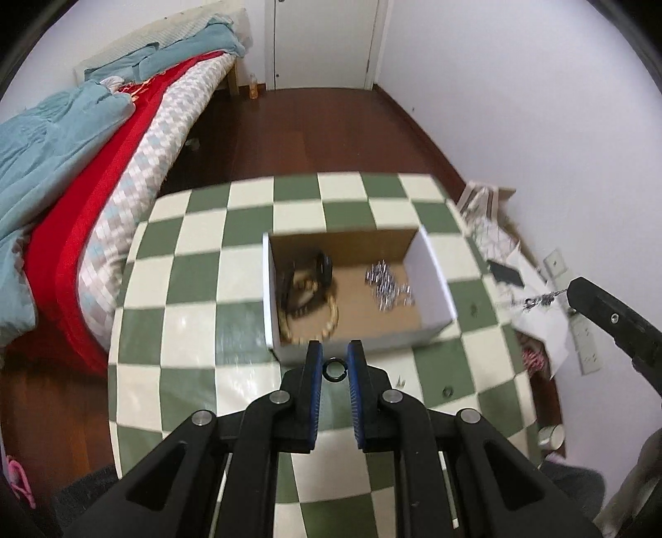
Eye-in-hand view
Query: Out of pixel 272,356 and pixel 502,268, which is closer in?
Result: pixel 272,356
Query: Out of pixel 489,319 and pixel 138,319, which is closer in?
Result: pixel 138,319
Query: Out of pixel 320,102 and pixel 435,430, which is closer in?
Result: pixel 435,430
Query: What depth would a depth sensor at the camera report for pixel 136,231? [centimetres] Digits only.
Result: 33.0
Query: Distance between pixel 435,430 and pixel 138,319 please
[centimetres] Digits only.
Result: 35.1
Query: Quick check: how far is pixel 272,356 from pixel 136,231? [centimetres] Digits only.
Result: 32.2
